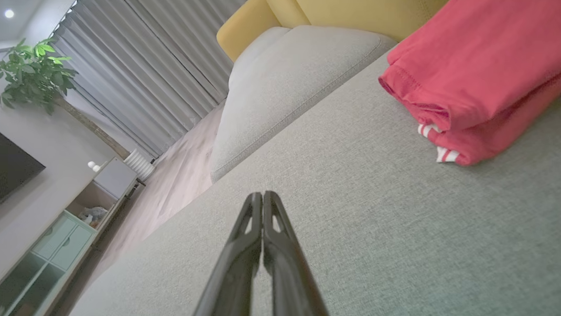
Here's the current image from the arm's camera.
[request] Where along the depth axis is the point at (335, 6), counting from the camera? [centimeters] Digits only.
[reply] 89.0
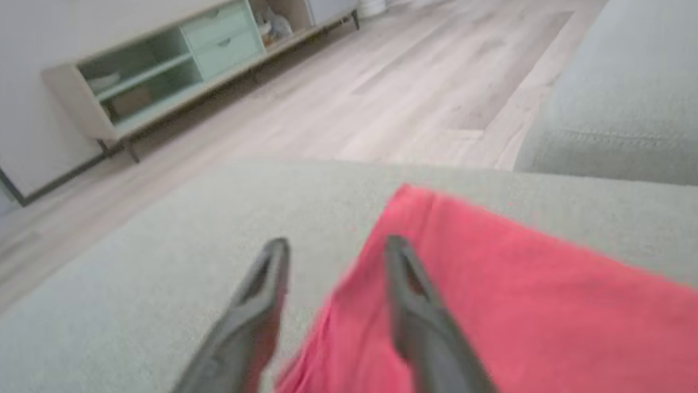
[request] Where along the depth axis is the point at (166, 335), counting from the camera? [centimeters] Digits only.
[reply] 26.7
